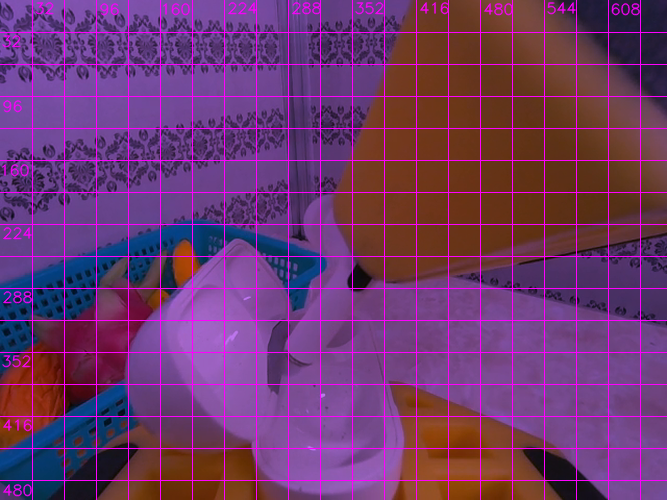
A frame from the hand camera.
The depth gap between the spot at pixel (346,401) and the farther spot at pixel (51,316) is 401 millimetres.
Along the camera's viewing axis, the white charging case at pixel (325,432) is 59 millimetres out.
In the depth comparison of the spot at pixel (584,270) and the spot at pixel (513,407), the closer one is the spot at pixel (513,407).
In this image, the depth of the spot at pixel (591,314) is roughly 529 millimetres.
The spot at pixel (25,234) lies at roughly 448 millimetres from the camera.
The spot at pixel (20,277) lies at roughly 448 millimetres from the camera.
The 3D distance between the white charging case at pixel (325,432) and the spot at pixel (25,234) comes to 514 millimetres.
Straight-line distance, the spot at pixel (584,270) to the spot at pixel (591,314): 97 millimetres.
